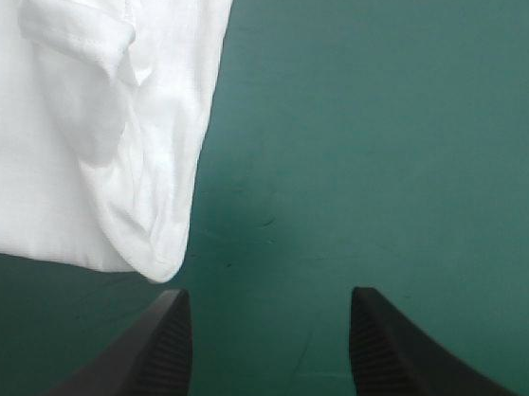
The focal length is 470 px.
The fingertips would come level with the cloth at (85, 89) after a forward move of 12.2 centimeters.
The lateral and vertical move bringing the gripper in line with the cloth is 8.4 centimeters left and 4.4 centimeters up.
